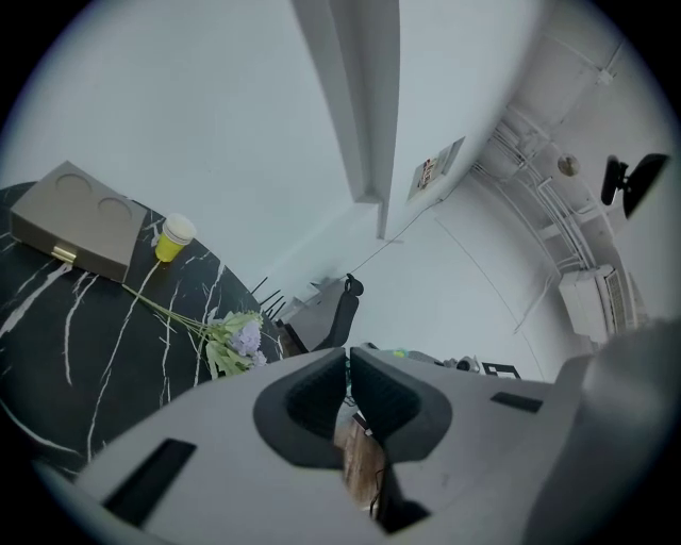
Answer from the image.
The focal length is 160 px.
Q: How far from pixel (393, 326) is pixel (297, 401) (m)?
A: 1.64 m
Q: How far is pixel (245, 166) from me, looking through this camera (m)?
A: 0.40 m
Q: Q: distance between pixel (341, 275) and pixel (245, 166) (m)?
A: 1.34 m
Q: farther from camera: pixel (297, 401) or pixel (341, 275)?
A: pixel (341, 275)
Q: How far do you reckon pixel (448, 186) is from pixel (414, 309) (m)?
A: 1.39 m
